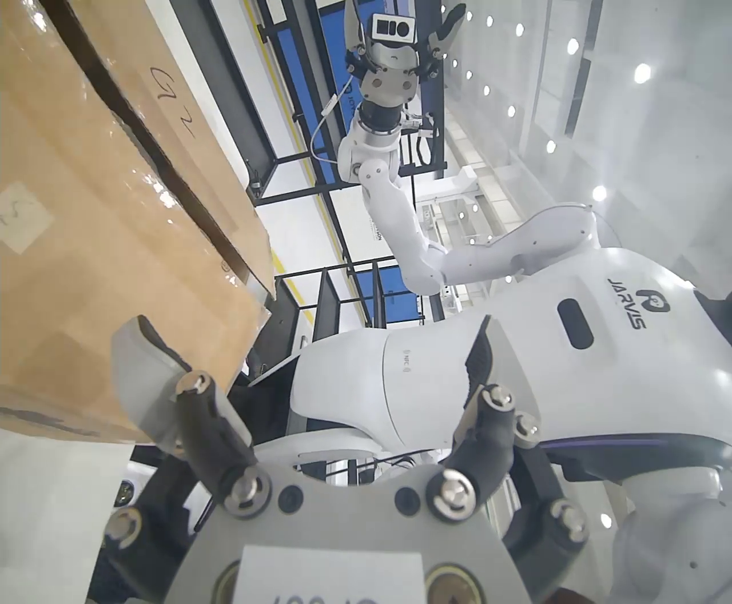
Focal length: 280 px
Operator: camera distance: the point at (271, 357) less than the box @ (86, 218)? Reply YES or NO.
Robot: NO
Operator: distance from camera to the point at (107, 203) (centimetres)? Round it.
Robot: Roughly 12 centimetres.
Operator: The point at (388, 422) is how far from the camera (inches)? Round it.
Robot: Approximately 17 inches.
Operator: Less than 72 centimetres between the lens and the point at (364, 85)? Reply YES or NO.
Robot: YES
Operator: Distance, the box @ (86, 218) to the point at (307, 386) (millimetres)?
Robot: About 440 millimetres.
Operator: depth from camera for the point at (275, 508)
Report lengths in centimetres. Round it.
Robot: Close to 6 centimetres.
